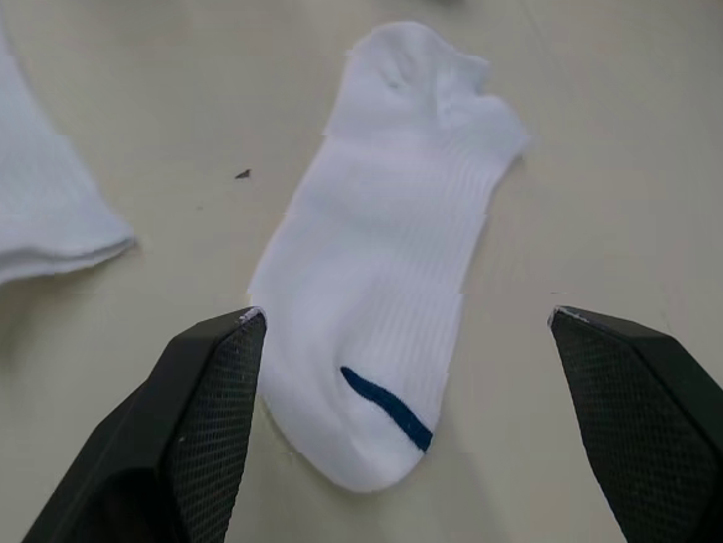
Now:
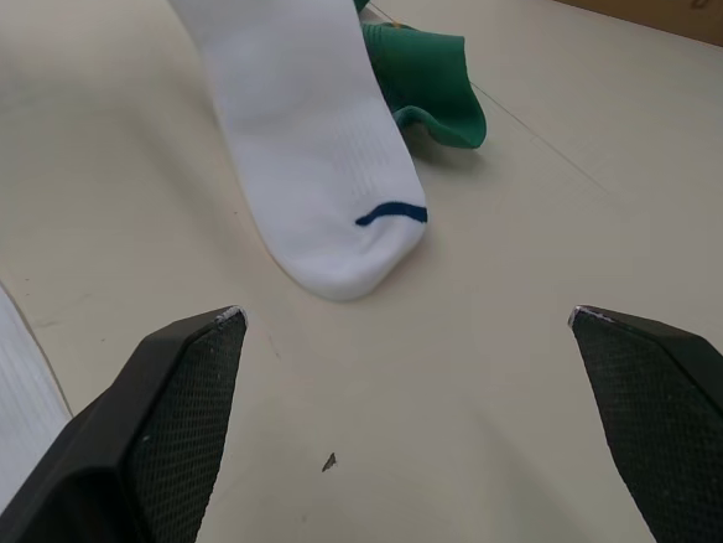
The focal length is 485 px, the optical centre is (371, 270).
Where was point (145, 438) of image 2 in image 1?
on the gripper
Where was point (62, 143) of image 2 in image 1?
out of view
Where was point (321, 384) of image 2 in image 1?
[245, 106]
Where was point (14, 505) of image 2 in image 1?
on the gripper
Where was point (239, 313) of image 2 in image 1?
on the gripper
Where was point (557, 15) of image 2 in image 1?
out of view
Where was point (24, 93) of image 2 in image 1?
out of view
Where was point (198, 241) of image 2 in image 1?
out of view
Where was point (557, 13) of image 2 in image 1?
out of view
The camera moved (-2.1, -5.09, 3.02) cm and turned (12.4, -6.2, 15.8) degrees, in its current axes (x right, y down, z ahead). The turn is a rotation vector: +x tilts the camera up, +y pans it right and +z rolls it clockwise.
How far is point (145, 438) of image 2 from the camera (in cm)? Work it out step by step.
In image 1: it moves with the camera, so can't triangulate
Estimated depth ≈ 6.0 cm
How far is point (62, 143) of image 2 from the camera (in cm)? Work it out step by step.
In image 1: out of view, so can't triangulate
Estimated depth ≈ 23.3 cm
